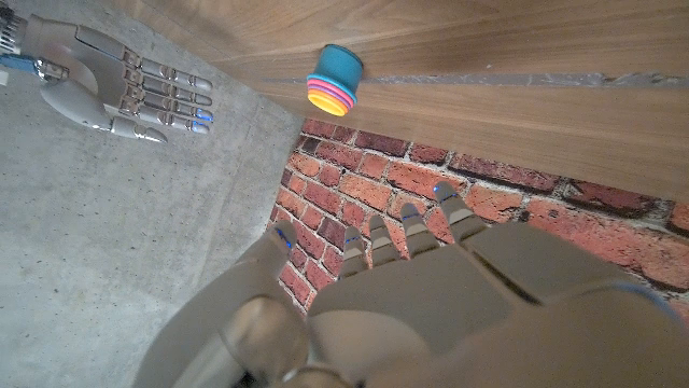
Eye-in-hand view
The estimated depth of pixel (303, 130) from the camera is 93.8 cm.
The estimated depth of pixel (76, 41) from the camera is 31.1 cm.
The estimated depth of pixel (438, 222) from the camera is 51.2 cm.
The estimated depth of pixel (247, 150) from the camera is 88.0 cm.
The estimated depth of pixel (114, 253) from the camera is 73.0 cm.
